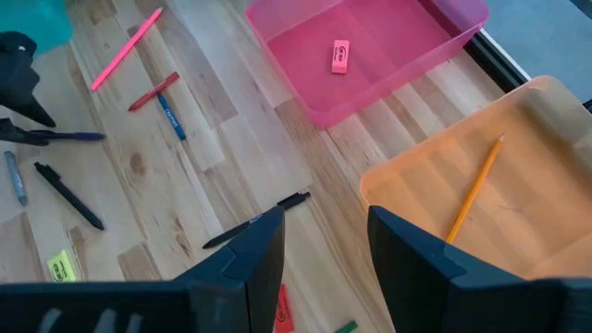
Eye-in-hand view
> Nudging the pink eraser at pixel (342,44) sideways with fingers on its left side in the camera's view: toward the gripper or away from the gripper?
away from the gripper
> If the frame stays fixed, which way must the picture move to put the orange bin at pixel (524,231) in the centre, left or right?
left
